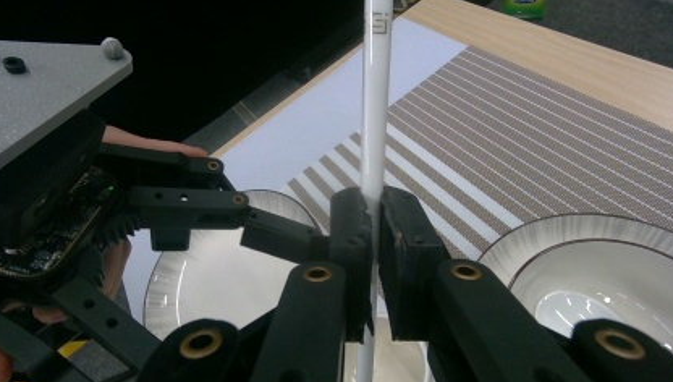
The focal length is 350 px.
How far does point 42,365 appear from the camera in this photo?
0.338ft

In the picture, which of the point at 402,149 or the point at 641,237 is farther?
the point at 402,149

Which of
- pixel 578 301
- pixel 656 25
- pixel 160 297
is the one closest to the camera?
pixel 578 301

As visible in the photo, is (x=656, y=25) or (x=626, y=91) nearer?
(x=626, y=91)

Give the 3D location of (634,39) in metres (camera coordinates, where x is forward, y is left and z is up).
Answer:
(1.176, -1.006, 0.511)

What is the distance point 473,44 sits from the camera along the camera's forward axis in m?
0.464

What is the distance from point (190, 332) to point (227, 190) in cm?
12.5

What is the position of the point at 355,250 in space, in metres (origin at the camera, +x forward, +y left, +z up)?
(0.070, -0.004, -0.012)

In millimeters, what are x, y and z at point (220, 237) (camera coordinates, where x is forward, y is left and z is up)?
(370, 122, -48)

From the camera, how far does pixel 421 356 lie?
10.51 inches

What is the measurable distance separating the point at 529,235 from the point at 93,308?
0.277 m

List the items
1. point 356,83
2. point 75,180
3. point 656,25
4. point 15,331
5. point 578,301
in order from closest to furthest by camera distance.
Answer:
point 15,331, point 75,180, point 578,301, point 356,83, point 656,25

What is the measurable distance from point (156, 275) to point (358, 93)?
0.312 m

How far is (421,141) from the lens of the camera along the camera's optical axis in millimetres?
380

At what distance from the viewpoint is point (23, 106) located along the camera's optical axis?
10.3cm

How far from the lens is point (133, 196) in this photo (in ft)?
0.477

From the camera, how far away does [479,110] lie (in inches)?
14.91

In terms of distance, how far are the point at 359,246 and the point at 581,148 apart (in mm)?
339

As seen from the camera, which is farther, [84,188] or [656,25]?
[656,25]

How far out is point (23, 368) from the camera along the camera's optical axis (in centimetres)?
10.1

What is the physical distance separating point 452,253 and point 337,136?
195mm

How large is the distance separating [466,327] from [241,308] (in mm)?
307

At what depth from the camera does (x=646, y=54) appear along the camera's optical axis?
1.133 metres
